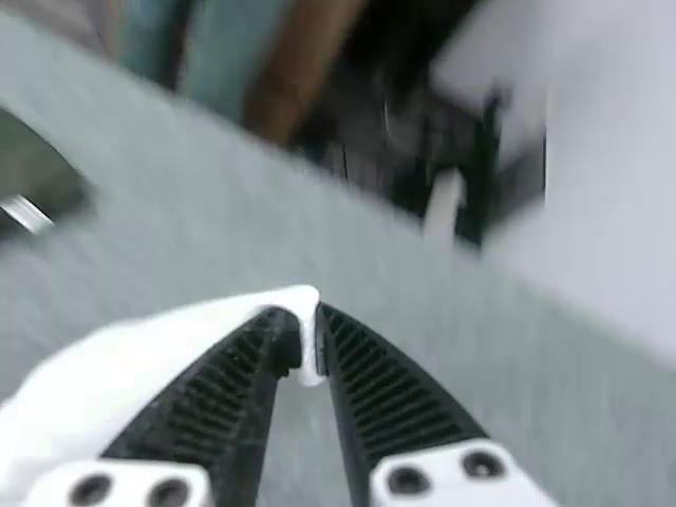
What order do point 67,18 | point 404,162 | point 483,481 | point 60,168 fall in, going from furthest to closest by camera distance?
1. point 404,162
2. point 67,18
3. point 60,168
4. point 483,481

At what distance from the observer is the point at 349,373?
0.10 metres

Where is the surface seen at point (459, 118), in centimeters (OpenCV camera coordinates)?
(44.3, -44.7, 166.5)

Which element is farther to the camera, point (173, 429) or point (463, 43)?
point (463, 43)

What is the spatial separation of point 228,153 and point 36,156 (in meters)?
0.14

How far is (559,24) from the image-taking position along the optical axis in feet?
4.44

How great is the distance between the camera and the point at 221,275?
0.35 m

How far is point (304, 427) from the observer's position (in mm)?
325

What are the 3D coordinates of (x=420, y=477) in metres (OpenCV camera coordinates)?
(0.014, 0.036, 0.075)

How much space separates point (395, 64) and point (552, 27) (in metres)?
0.49

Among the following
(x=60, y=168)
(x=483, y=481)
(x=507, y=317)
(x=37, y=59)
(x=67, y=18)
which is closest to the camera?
(x=483, y=481)

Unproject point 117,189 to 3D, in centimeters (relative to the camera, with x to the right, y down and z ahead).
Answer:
(-15.7, -4.3, 35.2)

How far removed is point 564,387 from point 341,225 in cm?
24.6

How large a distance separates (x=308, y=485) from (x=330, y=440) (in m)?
0.03

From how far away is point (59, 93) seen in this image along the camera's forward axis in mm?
371

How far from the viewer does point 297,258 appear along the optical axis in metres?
0.38

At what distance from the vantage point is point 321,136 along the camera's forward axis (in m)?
1.42

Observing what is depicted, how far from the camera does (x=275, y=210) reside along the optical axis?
1.303 feet

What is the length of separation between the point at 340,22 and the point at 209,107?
32.1 cm

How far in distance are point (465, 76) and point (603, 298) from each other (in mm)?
1019

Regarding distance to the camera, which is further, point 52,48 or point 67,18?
point 67,18

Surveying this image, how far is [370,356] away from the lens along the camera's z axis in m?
0.11
